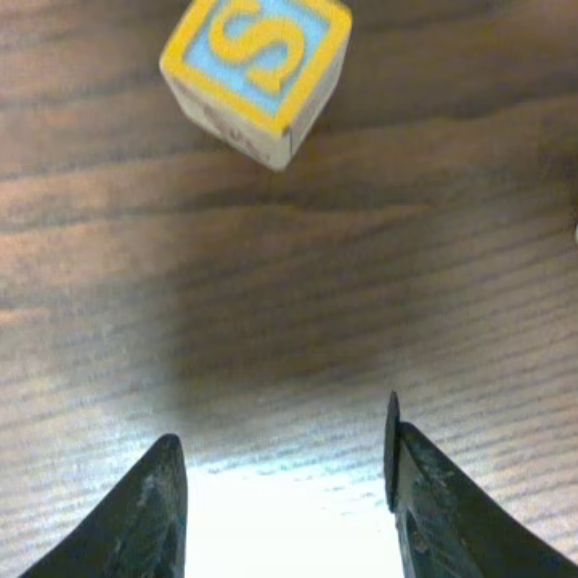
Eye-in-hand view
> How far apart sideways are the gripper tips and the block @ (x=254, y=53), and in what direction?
0.004 metres to the left.
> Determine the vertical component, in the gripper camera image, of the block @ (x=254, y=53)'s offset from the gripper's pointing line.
0.070 metres up.
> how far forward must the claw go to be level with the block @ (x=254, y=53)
0.043 metres.
